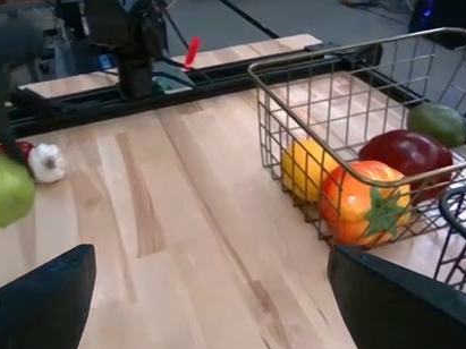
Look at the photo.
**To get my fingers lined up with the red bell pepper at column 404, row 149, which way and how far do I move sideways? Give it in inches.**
Right 7.9 inches.

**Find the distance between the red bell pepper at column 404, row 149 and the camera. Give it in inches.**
14.2 inches.

